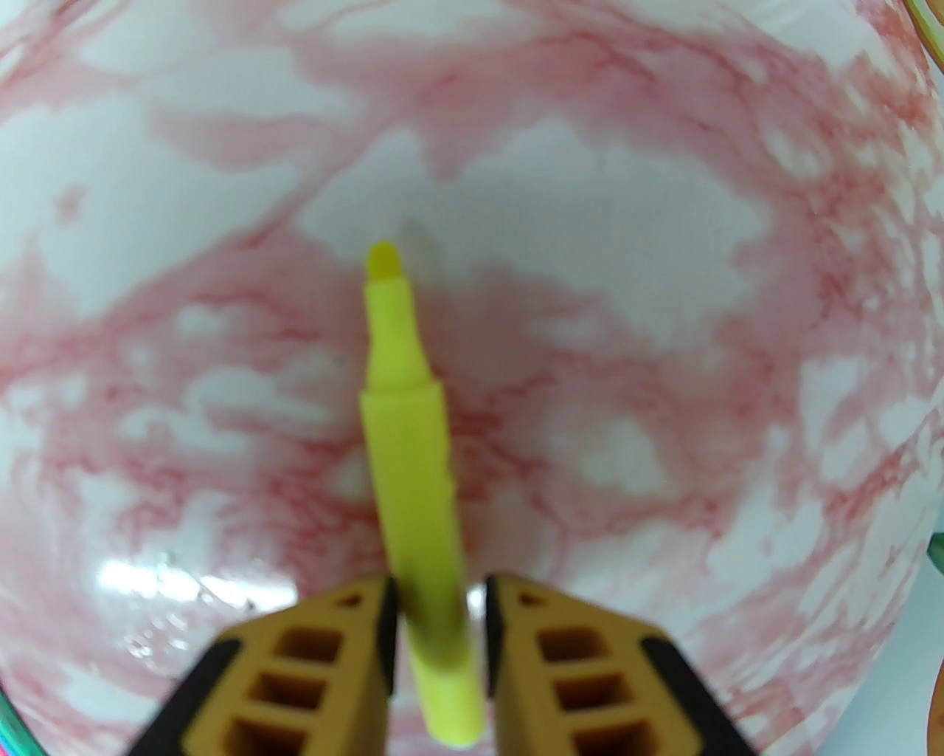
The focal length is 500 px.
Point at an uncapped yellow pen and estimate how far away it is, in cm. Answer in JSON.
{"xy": [413, 458], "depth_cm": 8.3}
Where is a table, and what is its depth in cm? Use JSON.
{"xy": [663, 222], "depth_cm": 10.0}
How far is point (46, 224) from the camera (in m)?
0.081
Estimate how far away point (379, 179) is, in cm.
9.1
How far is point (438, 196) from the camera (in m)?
0.093
